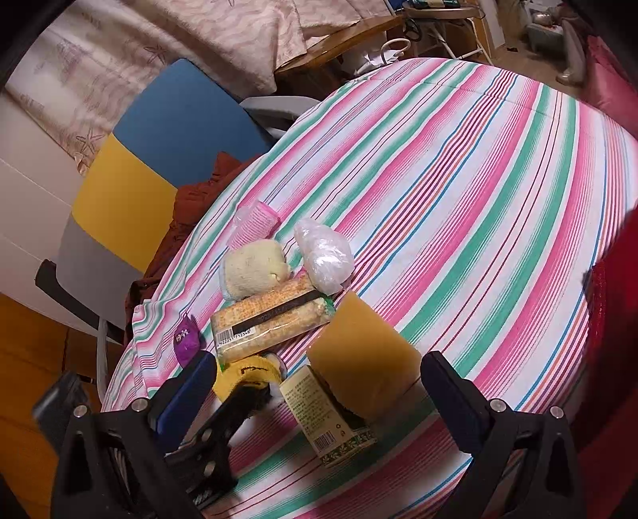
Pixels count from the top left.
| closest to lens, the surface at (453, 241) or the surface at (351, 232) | surface at (453, 241) |
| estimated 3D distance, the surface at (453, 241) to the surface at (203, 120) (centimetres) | 87.6 |
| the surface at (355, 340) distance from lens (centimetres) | 14.6 |
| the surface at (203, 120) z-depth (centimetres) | 65.5 |
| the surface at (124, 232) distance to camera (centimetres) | 71.9 |
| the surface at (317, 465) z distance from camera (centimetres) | 15.3 |
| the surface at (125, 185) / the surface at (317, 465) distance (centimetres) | 98.5 |
